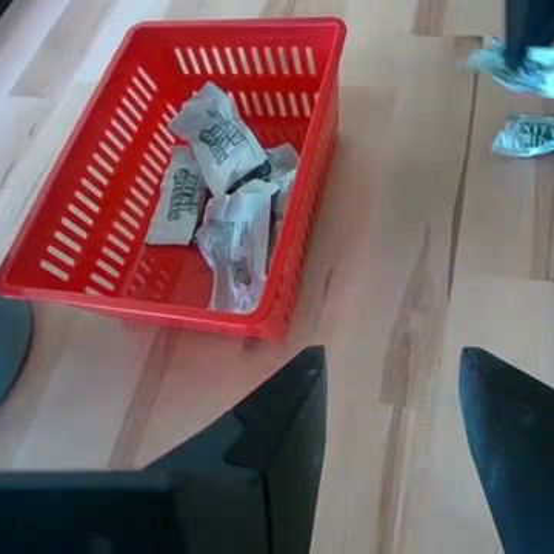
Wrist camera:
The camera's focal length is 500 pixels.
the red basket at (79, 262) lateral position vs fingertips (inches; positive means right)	-5.1
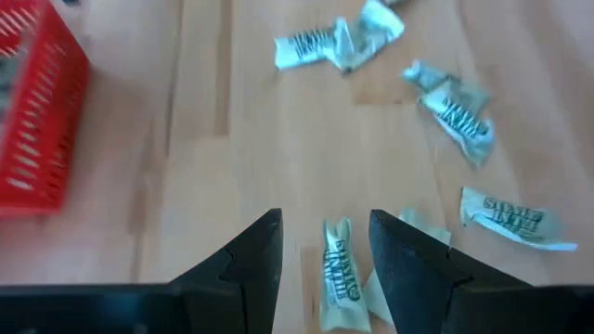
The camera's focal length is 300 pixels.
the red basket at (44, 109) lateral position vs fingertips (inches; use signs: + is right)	-6.6
